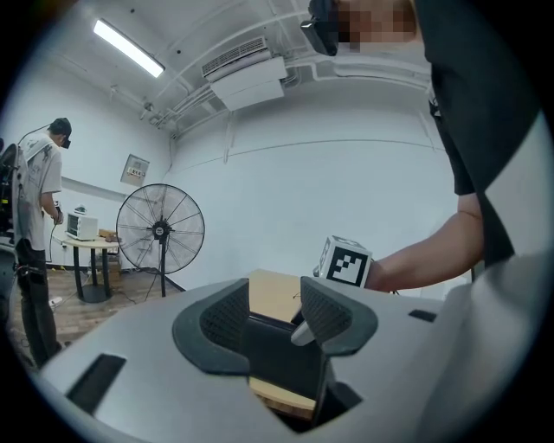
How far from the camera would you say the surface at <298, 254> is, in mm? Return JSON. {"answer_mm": 1242}
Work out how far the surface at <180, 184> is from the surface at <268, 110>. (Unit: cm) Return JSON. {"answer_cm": 202.3}
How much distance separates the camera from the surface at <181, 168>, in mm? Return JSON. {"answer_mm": 2213}
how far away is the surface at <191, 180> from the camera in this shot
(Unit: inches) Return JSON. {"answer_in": 78.6}
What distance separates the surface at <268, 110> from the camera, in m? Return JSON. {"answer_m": 1.654}
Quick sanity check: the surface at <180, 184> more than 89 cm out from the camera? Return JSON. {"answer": true}
